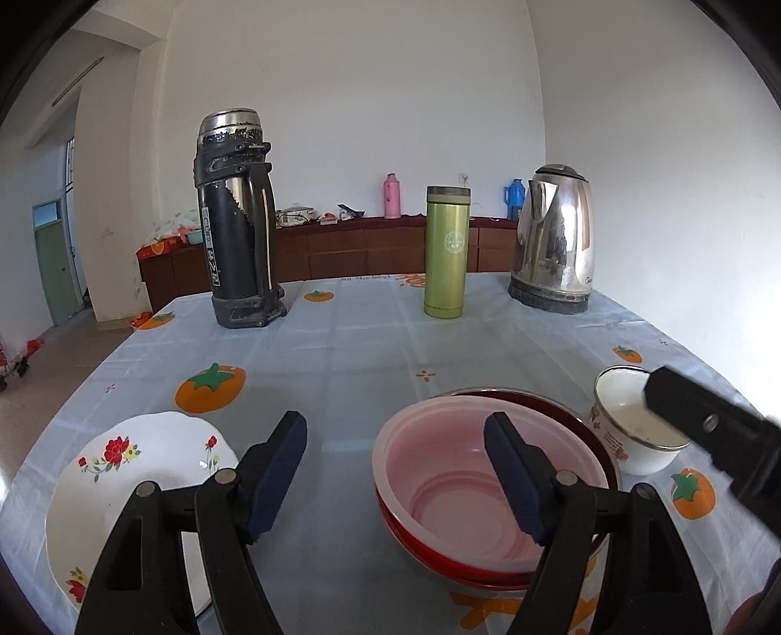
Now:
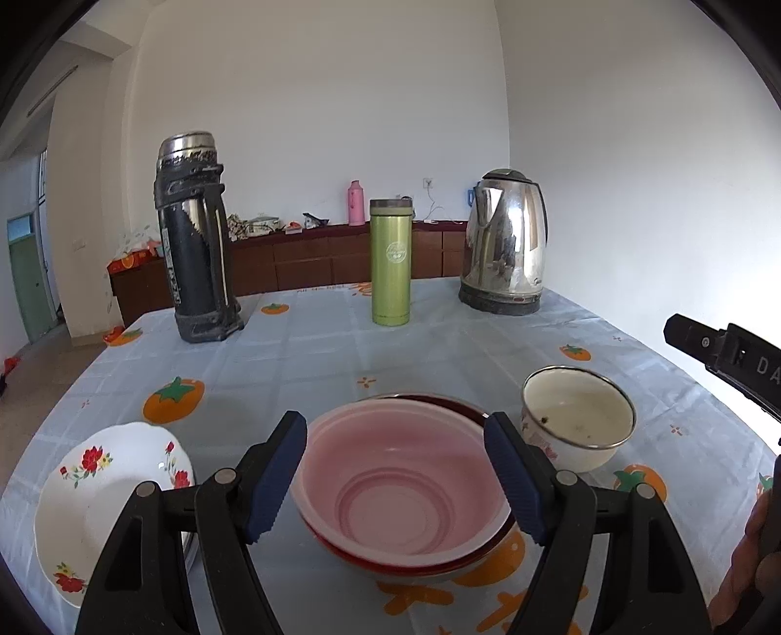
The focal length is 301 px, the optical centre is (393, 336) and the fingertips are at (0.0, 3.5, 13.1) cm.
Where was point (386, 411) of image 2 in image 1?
[467, 408]
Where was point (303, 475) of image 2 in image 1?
[387, 470]
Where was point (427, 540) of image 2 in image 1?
[508, 546]
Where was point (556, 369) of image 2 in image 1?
[621, 369]
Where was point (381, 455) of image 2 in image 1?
[463, 455]
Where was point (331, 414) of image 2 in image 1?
[411, 410]
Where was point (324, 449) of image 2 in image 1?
[406, 445]
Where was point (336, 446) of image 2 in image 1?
[417, 443]
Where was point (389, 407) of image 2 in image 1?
[469, 405]
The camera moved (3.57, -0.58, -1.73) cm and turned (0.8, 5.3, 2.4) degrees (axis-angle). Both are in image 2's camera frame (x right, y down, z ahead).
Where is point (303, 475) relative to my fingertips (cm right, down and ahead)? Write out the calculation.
Same point in image 1: (387, 470)
Lens distortion: too large to triangulate
Depth by eye: about 14.0 cm
Right of the camera: about -4.7 cm
Down from the camera: about 7.2 cm
Offset = (right, down, depth) - fingertips = (-4.7, 7.2, 14.0) - (0.0, 3.5, 13.1) = (-4.7, 3.7, 0.9) cm
Between the fingers? no
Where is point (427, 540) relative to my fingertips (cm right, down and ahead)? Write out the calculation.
Same point in image 1: (508, 546)
Lens distortion: too large to triangulate
Depth by eye: about 14.2 cm
Right of the camera: about 1.9 cm
Down from the camera: about 11.6 cm
Offset = (right, down, depth) - fingertips = (1.9, 11.6, 14.2) - (0.0, 3.5, 13.1) = (1.9, 8.1, 1.1) cm
Between the fingers? no
